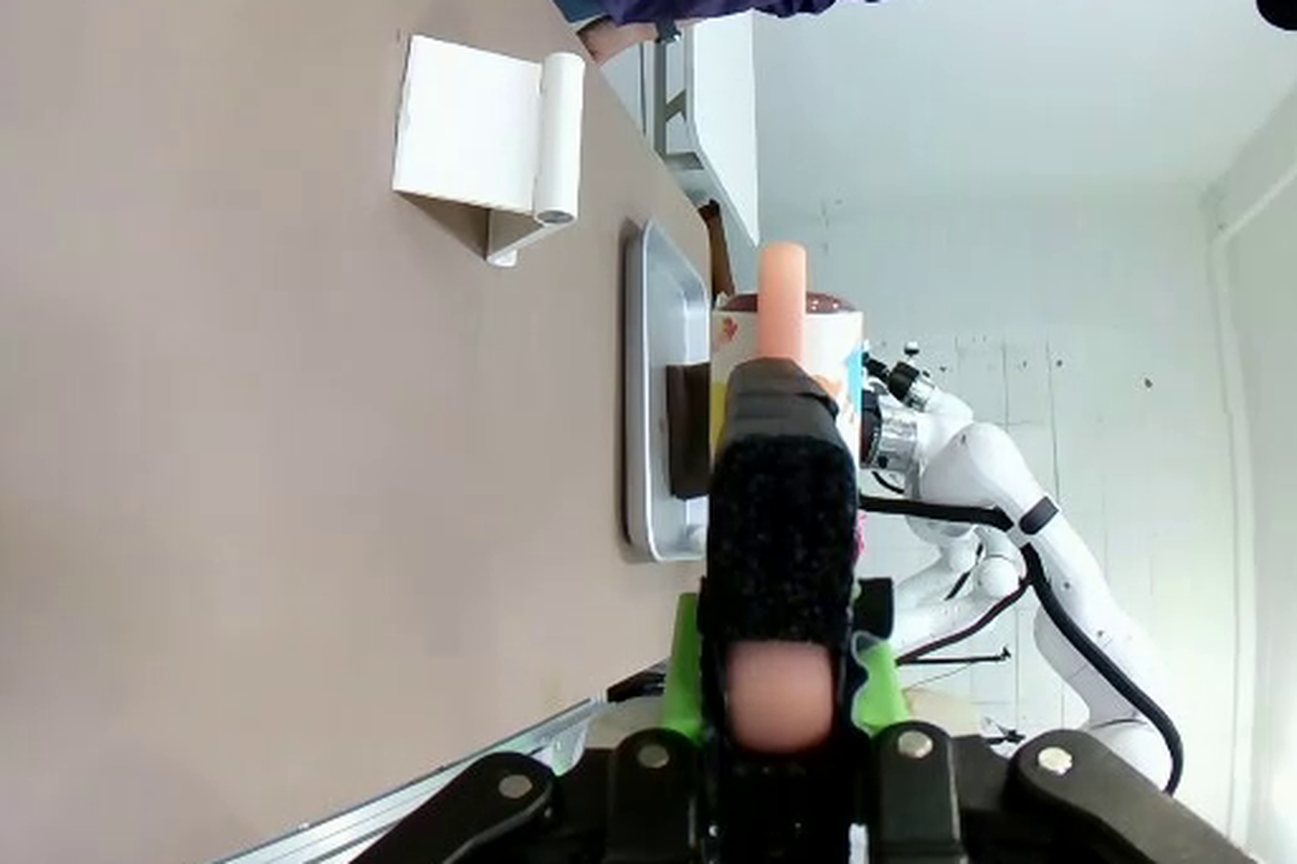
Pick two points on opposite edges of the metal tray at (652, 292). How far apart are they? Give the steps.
True size: about 33.7 cm
Edge pixels: (666, 236), (666, 558)
Size in pixels = 558 - 236 = 322 px
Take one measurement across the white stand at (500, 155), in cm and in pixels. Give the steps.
True size: about 10.9 cm
Edge pixels: (396, 143), (579, 165)
Size in pixels = sqrt((579 - 396)^2 + (165 - 143)^2) = 184 px
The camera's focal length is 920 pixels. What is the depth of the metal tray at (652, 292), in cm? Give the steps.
Distance from the camera = focal length * true size / size in pixels = 920 * 33.7 / 322 = 96.3 cm
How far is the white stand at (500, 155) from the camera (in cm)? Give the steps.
Distance from the camera = focal length * true size / size in pixels = 920 * 10.9 / 184 = 54.5 cm
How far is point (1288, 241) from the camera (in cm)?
316.8
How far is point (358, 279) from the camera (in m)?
0.46
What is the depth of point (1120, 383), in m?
3.66
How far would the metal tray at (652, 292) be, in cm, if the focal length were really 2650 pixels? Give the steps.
Distance from the camera = focal length * true size / size in pixels = 2650 * 33.7 / 322 = 277.3 cm
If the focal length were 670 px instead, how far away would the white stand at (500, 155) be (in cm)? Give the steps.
Distance from the camera = focal length * true size / size in pixels = 670 * 10.9 / 184 = 39.7 cm
